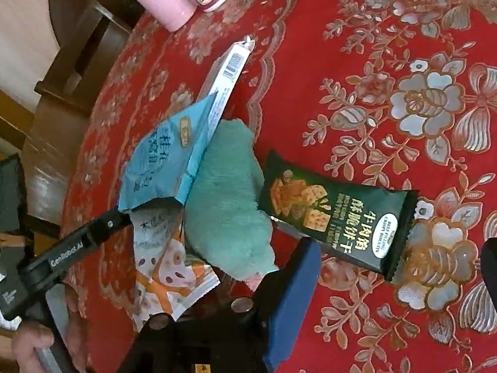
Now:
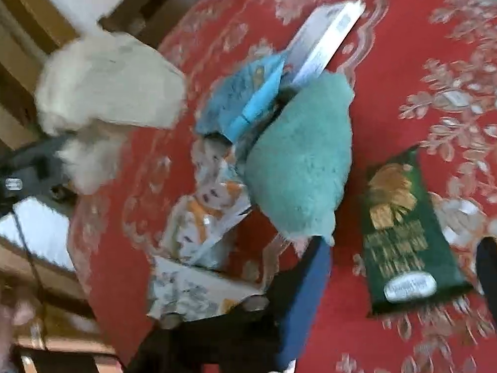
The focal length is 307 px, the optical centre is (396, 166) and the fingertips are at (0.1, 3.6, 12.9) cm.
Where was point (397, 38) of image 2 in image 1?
[295, 62]
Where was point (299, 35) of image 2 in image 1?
[210, 75]
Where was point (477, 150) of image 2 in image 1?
[376, 164]
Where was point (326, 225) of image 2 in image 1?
[267, 258]
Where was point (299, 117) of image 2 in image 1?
[215, 171]
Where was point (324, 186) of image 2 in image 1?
[255, 224]
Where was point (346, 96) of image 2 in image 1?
[250, 139]
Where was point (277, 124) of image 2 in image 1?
[198, 182]
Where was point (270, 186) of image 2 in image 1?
[205, 238]
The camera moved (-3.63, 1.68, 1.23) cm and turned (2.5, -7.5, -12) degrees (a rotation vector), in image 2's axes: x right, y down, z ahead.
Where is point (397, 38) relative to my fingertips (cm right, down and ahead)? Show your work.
Same point in image 1: (295, 62)
Lens distortion: too large to triangulate
Estimated depth ≈ 24.6 cm
Right of the camera ≈ 0.1 cm
Down from the camera ≈ -10.9 cm
Offset = (right, down, depth) − fingertips = (0.1, -10.9, 24.6) − (0.1, 3.6, 12.9) = (0.0, -14.5, 11.7) cm
Would the fingertips close on that exact spot? no
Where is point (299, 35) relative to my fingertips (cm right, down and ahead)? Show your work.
Same point in image 1: (210, 75)
Lens distortion: too large to triangulate
Estimated depth ≈ 25.8 cm
Right of the camera ≈ -9.0 cm
Down from the camera ≈ -12.2 cm
Offset = (right, down, depth) − fingertips = (-9.0, -12.2, 25.8) − (0.1, 3.6, 12.9) = (-9.1, -15.8, 12.9) cm
Would the fingertips close on that exact spot? no
